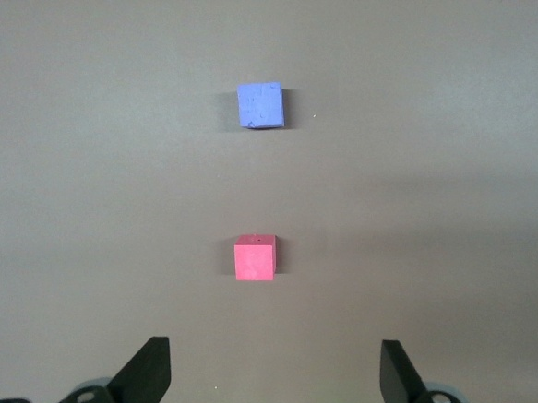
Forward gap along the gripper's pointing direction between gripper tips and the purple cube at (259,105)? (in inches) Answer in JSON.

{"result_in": 14.4}

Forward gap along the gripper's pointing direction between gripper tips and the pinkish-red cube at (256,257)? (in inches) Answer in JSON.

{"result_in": 15.6}

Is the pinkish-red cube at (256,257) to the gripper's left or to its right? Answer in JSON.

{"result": "left"}

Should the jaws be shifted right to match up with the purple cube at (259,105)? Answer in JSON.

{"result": false}

